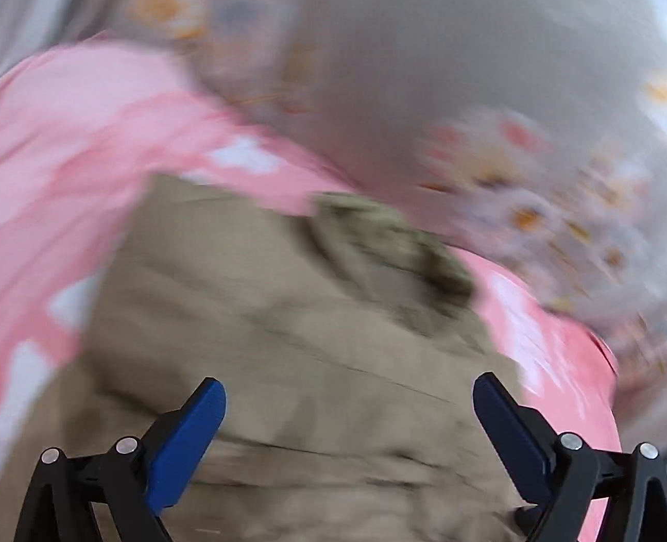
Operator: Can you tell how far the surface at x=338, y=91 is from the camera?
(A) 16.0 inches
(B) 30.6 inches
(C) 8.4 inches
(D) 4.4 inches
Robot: A
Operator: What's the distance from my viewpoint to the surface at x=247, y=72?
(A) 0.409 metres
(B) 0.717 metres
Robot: A
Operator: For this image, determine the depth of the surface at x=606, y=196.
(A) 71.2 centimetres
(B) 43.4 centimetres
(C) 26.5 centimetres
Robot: B
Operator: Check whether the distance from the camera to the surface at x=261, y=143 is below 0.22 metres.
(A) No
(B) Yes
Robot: A
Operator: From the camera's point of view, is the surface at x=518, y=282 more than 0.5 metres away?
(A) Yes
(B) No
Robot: A
